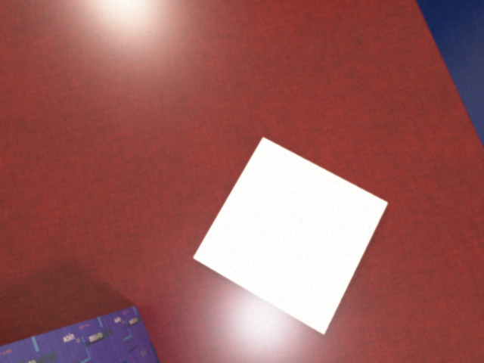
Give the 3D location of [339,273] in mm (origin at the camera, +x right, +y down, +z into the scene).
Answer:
(62, 58, 243)

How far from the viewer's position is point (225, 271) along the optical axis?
24.5cm

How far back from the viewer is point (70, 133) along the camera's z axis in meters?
0.273

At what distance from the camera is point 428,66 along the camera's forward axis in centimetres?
28.1

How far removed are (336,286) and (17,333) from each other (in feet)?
0.669

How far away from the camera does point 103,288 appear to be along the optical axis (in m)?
0.248

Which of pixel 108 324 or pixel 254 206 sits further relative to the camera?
pixel 254 206

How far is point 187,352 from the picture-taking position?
0.238 m

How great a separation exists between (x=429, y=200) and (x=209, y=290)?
158mm

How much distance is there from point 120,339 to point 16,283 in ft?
0.334

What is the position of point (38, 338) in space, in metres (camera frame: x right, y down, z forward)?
(-0.068, 0.053, 0.129)

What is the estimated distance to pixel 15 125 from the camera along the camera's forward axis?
10.81 inches

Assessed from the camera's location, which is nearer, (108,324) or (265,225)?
(108,324)

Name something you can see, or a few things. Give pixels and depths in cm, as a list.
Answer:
- tile [292, 234]: 25.0 cm

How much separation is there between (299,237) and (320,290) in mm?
35

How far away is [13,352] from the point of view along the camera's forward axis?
0.114 meters

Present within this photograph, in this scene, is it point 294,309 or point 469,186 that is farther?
point 469,186

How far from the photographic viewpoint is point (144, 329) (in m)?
0.237
